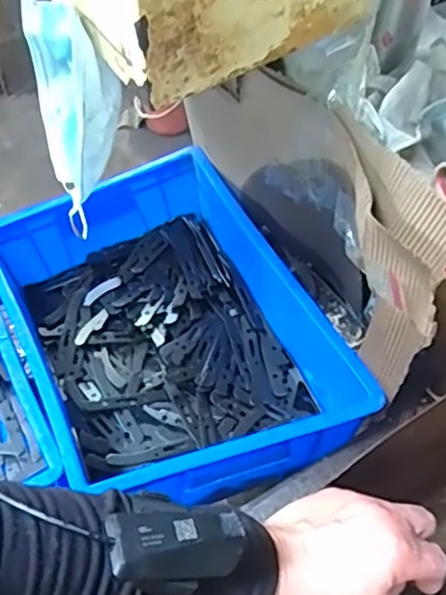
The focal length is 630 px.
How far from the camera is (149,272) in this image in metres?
0.813

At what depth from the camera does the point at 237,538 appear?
1.070 feet

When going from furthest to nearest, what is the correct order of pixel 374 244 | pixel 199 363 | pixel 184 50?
1. pixel 199 363
2. pixel 374 244
3. pixel 184 50

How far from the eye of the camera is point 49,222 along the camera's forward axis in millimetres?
788

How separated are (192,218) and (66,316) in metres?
0.224

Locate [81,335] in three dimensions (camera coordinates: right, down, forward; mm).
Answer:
(-174, 47, 760)

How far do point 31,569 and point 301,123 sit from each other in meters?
0.449

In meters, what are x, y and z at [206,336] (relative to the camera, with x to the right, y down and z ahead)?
(-0.021, 0.047, 0.755)

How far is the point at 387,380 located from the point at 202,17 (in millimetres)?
359

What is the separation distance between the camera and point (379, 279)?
551 mm

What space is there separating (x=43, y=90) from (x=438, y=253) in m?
0.354

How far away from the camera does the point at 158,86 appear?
17.01 inches

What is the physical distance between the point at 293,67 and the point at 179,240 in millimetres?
276

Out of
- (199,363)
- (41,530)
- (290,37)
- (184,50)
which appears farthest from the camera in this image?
(199,363)

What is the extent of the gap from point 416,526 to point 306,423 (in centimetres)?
17.7

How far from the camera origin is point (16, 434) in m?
0.709

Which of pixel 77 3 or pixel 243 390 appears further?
pixel 243 390

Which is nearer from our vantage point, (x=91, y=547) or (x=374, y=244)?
(x=91, y=547)

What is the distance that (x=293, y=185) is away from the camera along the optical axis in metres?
0.660

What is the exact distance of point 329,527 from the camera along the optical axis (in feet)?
1.311

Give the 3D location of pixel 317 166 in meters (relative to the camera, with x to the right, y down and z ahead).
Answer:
(0.089, -0.125, 0.621)

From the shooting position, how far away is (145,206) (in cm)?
83.2
